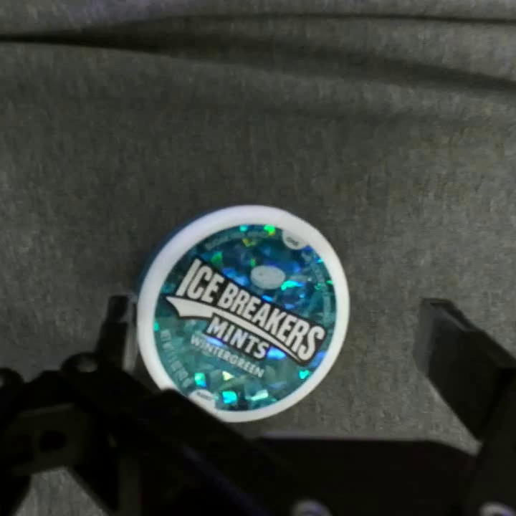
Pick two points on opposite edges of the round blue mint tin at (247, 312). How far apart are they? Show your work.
True size ≈ 8.0 cm
Endpoints: (152, 262), (335, 358)
Size in the image = √((335 − 152)² + (358 − 262)²) = 207 px
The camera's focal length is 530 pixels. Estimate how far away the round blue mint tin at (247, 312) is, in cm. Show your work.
Distance from the camera = focal length × true size / size in the image = 530 × 8.0 / 207 = 20.5 cm
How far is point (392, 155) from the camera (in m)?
0.216
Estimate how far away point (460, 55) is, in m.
0.198
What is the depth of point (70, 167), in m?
0.188
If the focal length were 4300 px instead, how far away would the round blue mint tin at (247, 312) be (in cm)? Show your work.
Distance from the camera = focal length × true size / size in the image = 4300 × 8.0 / 207 = 166.2 cm
